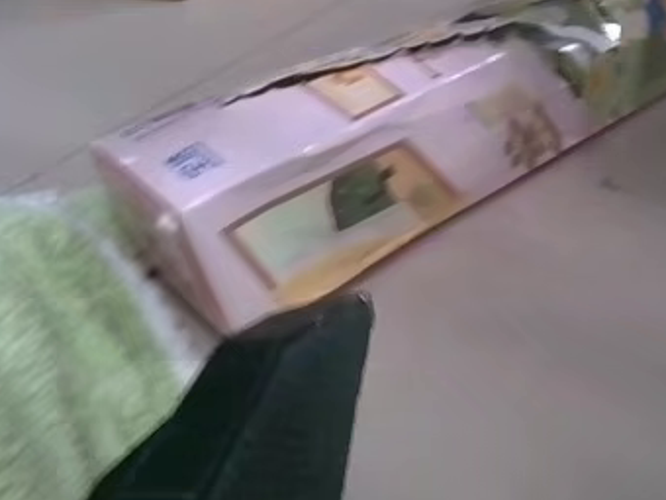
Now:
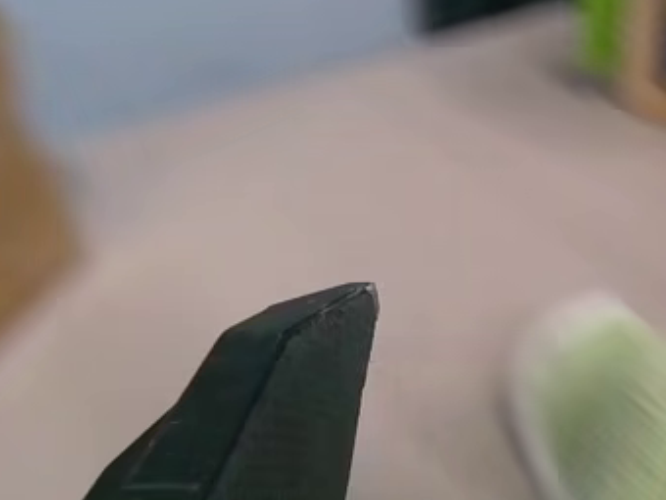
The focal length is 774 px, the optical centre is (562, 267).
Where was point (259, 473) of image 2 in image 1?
on the gripper
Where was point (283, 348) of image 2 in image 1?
on the gripper
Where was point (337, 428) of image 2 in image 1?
on the gripper
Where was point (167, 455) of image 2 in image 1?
on the gripper
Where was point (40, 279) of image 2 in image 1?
out of view
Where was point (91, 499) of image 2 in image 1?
on the gripper
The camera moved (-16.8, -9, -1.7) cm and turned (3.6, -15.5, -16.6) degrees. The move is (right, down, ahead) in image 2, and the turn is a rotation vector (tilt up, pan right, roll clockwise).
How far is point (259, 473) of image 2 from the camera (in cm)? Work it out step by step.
Match in image 1: it moves with the camera, so can't triangulate
Depth by eye ≈ 6.6 cm
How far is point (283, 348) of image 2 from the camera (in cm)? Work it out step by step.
Match in image 1: it moves with the camera, so can't triangulate
Depth by eye ≈ 7.5 cm
